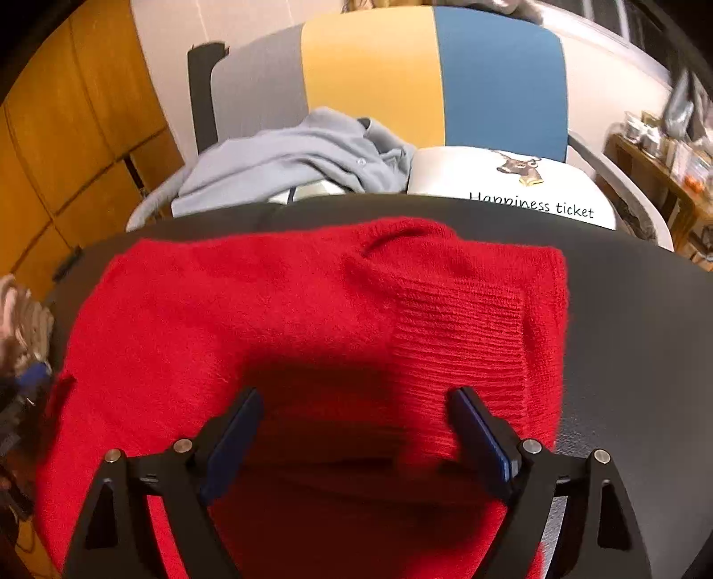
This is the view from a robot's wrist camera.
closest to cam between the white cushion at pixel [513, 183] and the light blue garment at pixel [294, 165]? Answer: white cushion
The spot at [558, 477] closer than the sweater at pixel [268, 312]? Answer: yes
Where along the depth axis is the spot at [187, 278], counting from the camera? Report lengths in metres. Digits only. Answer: 0.184
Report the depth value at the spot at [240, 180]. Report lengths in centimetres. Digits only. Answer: 53.7
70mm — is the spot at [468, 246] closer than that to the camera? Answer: no
